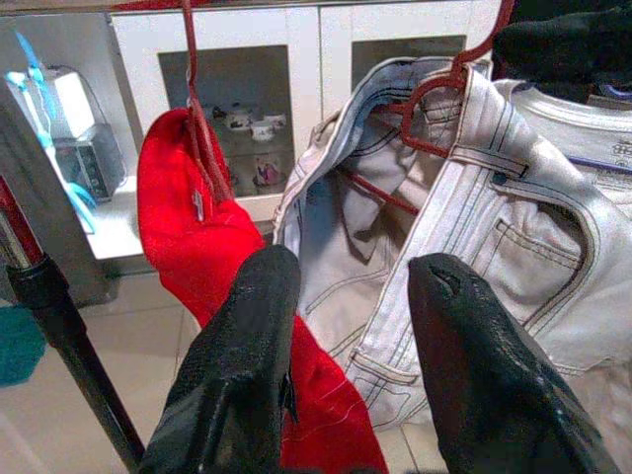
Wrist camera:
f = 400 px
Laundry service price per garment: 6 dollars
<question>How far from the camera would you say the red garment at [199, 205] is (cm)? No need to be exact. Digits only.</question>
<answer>29</answer>
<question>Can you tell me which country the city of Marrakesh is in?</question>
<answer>Morocco</answer>
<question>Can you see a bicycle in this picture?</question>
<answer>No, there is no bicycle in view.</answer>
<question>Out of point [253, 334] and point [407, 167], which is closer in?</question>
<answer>point [253, 334]</answer>
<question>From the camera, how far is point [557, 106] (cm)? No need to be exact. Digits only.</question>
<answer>36</answer>
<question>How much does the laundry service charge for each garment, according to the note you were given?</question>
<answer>6 dollars</answer>
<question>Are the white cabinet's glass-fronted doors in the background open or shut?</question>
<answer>Shut</answer>
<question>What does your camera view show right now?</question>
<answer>Two black gripper fingers are in front of hanging clothes, including a red garment and pale denim, with a white glass-fronted cabinet behind them.</answer>
